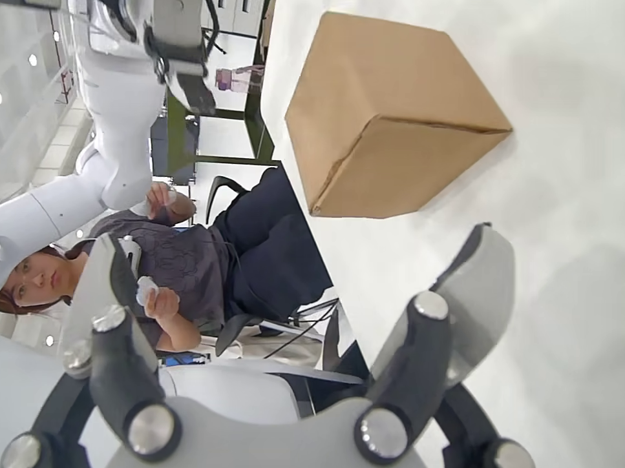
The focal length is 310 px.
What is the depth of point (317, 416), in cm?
6.1
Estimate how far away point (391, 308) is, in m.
0.241
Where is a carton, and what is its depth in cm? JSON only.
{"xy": [387, 117], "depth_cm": 12.7}
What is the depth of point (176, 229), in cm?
98.7
